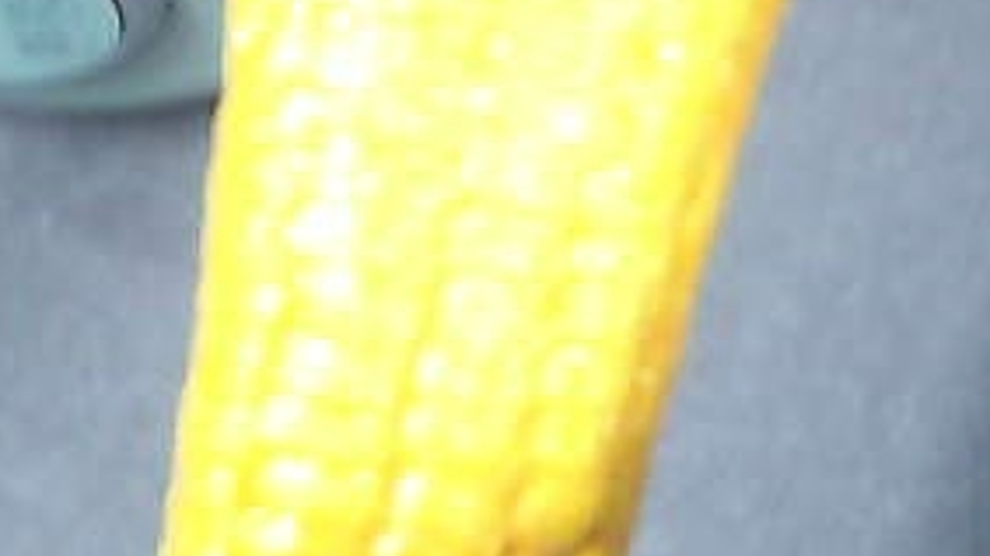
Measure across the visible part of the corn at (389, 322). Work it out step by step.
True size ≈ 3.1 cm
Endpoints: (199, 302), (675, 353)
Size in the image = √((675 − 199)² + (353 − 302)²) = 479 px
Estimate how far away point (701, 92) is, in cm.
9.6
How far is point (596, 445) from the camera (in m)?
0.102
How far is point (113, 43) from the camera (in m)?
0.351
